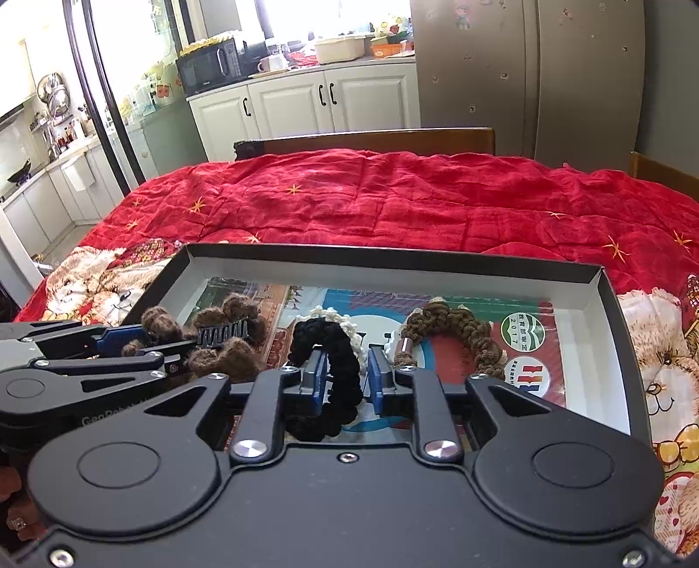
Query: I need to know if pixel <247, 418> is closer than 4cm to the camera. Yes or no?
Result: no
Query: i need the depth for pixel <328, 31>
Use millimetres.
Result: approximately 1543mm
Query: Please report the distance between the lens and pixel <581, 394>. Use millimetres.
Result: approximately 138mm
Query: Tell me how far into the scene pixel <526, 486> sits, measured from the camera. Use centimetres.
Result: approximately 4.1cm
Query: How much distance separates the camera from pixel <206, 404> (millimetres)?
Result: approximately 69mm
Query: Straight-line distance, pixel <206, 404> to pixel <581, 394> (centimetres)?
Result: approximately 18.2cm
